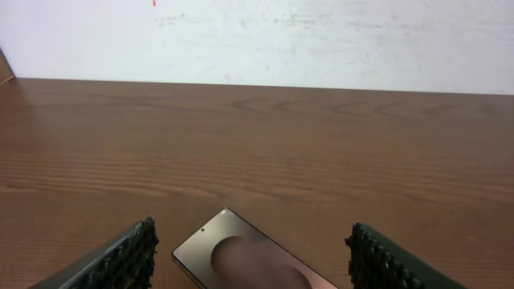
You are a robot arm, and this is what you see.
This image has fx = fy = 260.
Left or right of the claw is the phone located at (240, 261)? Left
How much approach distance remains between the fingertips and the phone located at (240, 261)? 10.1 cm
